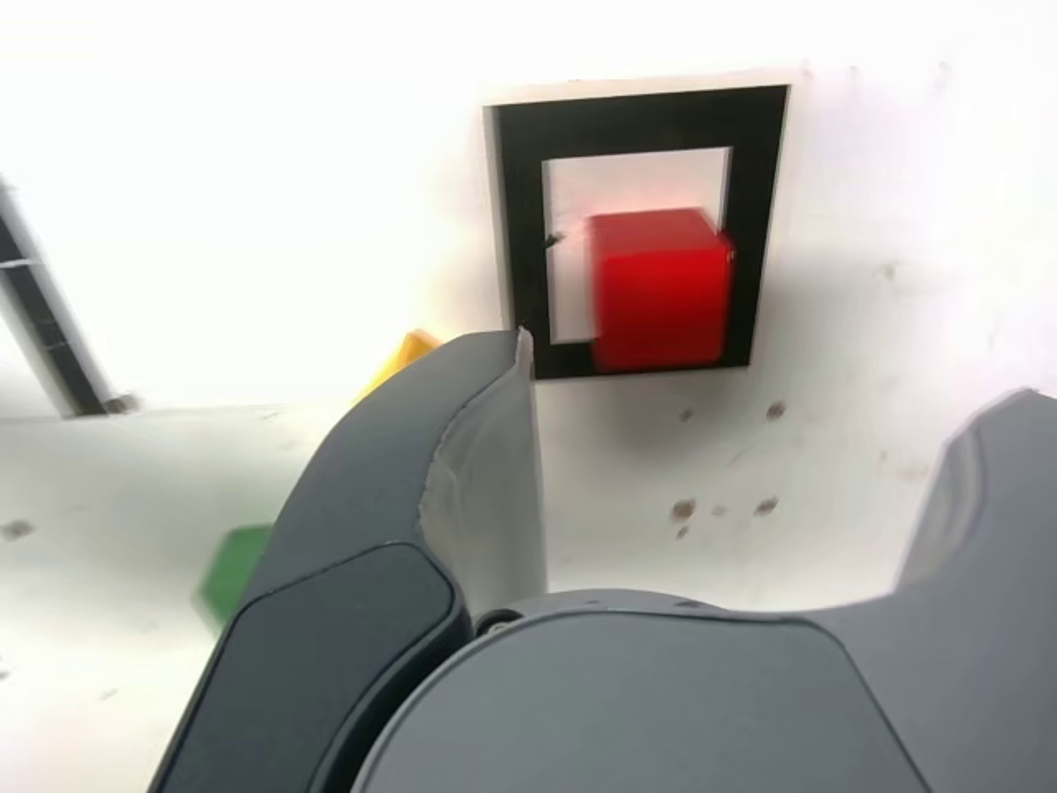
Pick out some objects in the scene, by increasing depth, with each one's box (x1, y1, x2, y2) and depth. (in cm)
red cube: [588, 208, 733, 372]; 19.8 cm
black square frame: [489, 84, 789, 378]; 21.3 cm
yellow block: [358, 330, 441, 398]; 25.1 cm
green block: [198, 525, 273, 629]; 29.6 cm

